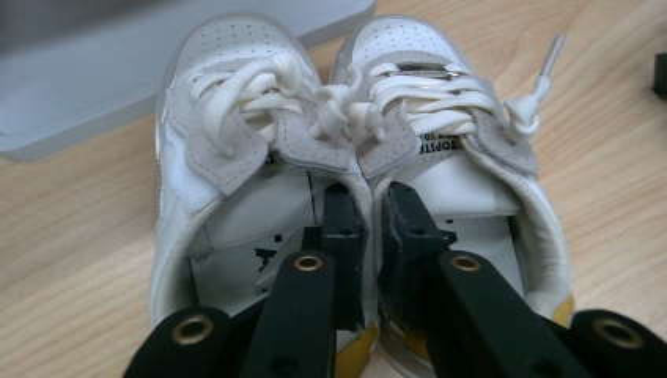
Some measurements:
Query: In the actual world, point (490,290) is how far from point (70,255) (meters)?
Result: Around 0.191 m, point to point.
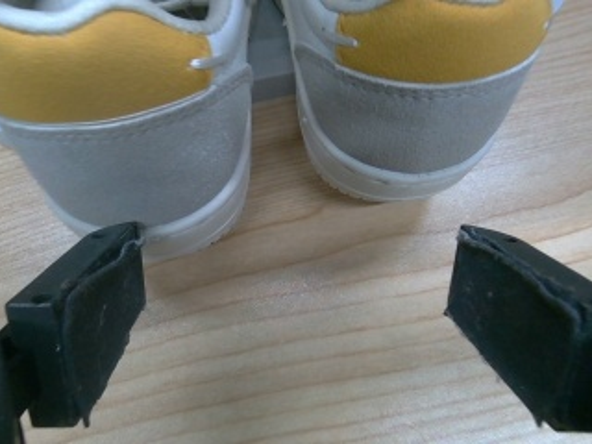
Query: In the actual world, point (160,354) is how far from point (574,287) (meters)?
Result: Around 0.110 m, point to point.
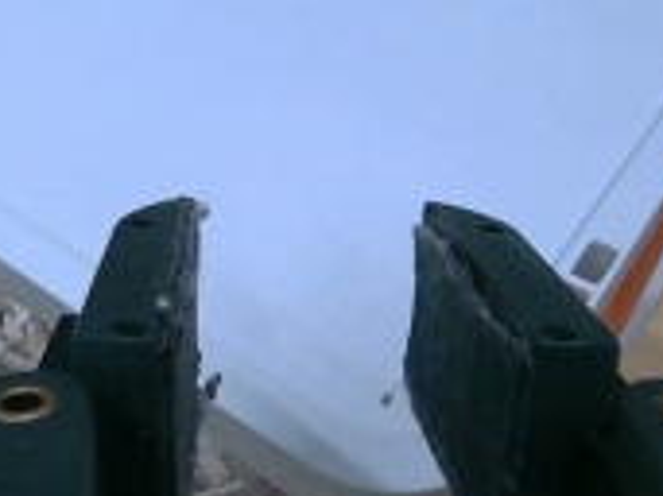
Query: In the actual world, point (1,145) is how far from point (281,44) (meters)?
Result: Around 0.070 m, point to point.
